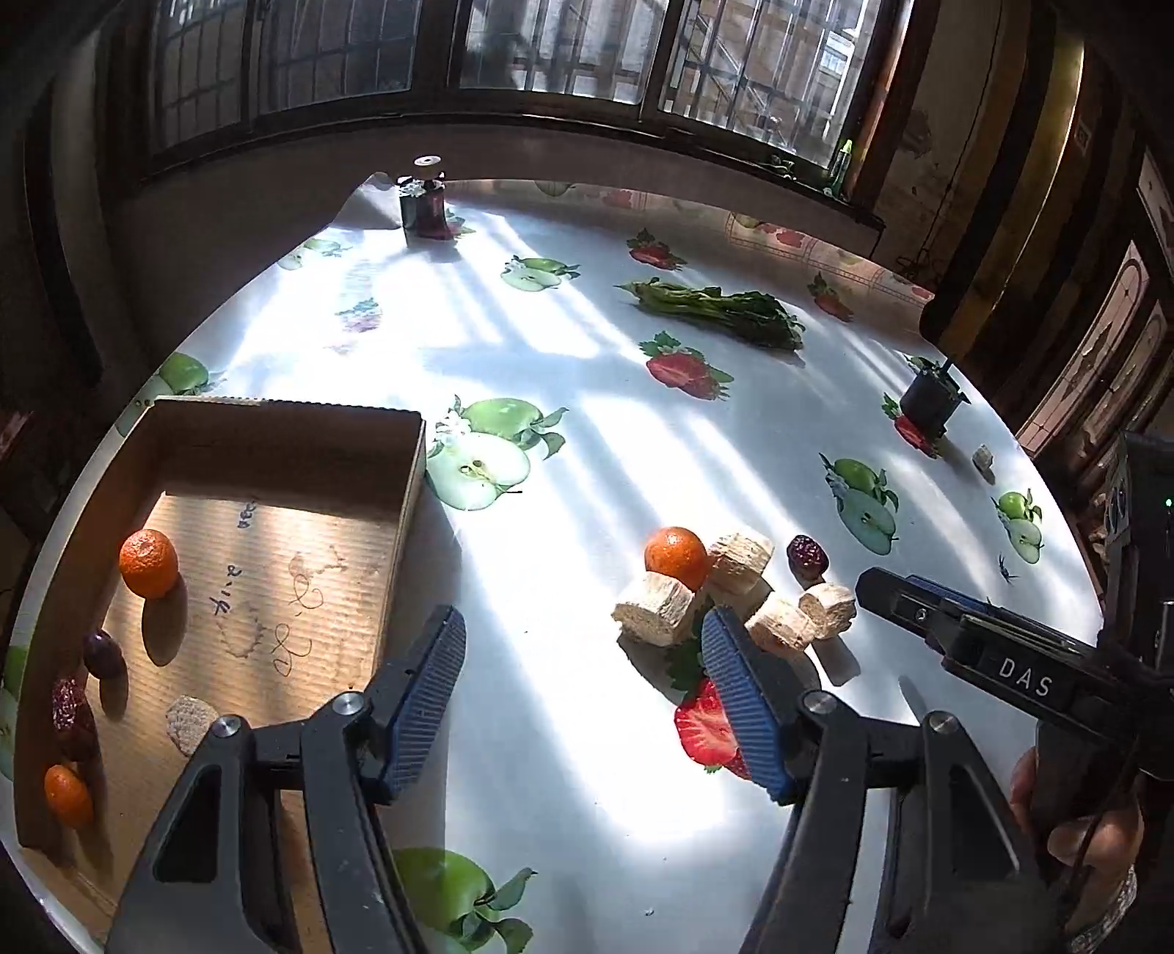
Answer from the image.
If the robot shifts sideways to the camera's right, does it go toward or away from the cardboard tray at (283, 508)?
Away from
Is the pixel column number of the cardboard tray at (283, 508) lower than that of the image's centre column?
Yes
